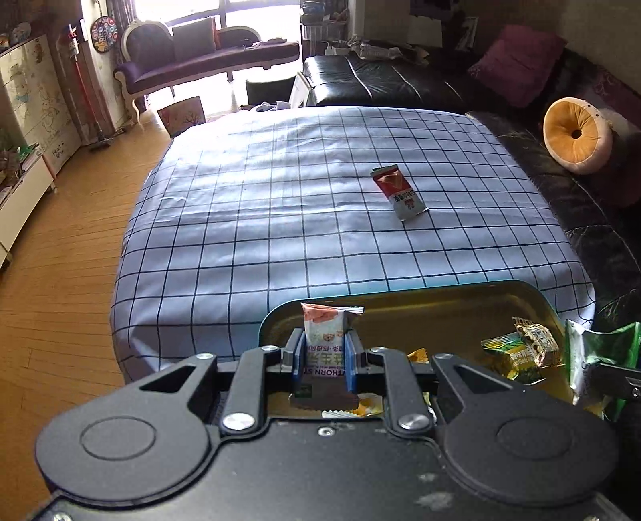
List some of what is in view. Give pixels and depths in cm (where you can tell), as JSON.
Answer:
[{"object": "crumpled green packet", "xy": [589, 352]}, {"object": "black leather sofa", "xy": [581, 208], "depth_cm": 74.7}, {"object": "gold-lined tin tray", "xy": [440, 305], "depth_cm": 29.0}, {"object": "checked tablecloth", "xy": [321, 192], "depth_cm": 39.1}, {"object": "round orange cushion", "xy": [577, 136]}]

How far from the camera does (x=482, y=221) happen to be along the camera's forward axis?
36.8cm

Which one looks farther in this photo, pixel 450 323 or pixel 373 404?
pixel 450 323

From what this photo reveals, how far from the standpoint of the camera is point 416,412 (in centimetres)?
6.1

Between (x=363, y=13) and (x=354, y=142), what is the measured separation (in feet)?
6.282

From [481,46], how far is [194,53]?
2.432 meters

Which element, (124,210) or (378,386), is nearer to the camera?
(378,386)

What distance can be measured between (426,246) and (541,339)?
17.1 cm

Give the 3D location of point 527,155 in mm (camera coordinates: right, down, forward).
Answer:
(781, -421, 930)

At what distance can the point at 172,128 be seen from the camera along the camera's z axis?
0.812m

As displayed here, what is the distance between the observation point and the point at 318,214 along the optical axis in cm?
36.6

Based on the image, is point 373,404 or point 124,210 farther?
point 124,210

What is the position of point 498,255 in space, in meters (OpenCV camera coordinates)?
(0.215, -0.010, 0.334)

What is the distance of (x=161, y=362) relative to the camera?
0.847 feet

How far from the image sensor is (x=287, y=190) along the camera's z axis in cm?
39.3

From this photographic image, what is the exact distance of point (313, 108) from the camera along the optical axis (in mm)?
530

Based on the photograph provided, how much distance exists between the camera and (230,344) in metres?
0.275

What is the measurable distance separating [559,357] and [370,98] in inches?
50.12
